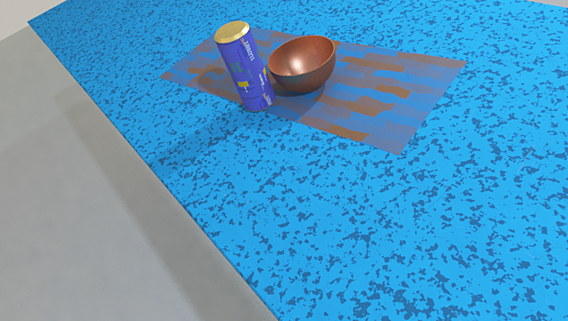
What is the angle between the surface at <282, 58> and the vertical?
around 16 degrees
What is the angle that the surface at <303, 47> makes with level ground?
around 77 degrees
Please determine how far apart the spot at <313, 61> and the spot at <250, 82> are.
around 13.0 centimetres
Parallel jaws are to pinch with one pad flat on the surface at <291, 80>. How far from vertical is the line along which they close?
around 85 degrees
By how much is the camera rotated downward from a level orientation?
around 44 degrees
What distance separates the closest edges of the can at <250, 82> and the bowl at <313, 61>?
around 0.5 centimetres
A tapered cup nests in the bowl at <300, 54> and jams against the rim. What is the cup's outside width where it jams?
around 10.2 centimetres
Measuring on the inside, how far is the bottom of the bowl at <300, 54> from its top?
around 5.2 centimetres
